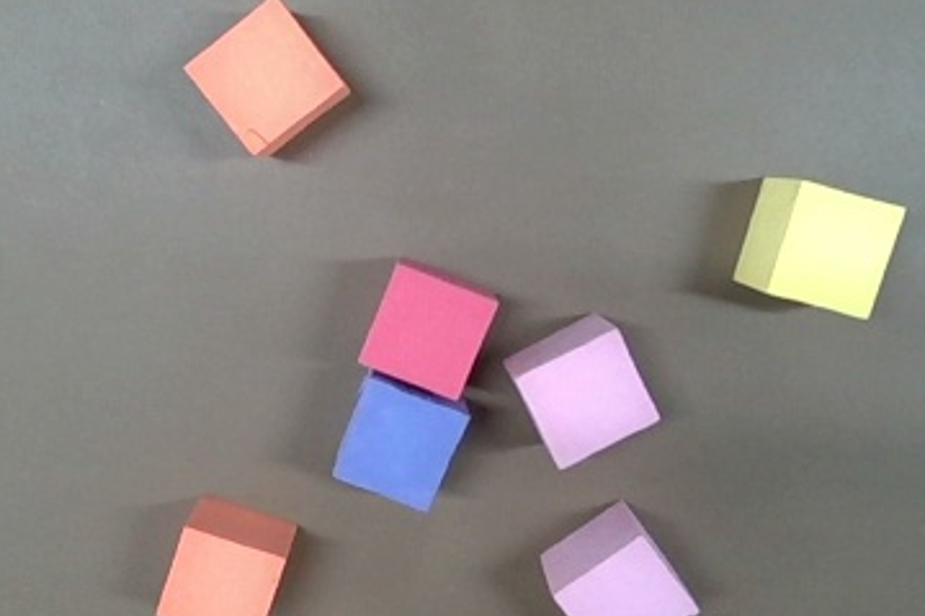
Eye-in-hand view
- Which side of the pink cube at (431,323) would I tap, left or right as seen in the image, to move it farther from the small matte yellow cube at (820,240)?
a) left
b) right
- b
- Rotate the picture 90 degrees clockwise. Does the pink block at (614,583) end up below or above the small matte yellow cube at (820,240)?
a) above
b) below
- a
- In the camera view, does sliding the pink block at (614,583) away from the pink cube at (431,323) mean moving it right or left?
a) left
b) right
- b
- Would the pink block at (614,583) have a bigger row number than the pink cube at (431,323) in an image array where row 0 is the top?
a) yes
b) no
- a
